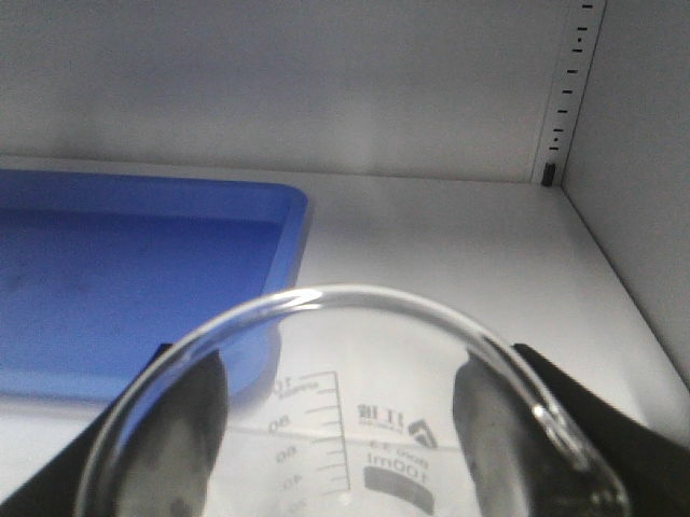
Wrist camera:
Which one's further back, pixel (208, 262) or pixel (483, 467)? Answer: Pixel (208, 262), I'd say.
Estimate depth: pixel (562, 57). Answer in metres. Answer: Close to 0.529 metres.
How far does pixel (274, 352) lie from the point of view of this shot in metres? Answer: 0.108 metres.
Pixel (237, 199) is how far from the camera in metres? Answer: About 0.491 metres from the camera.
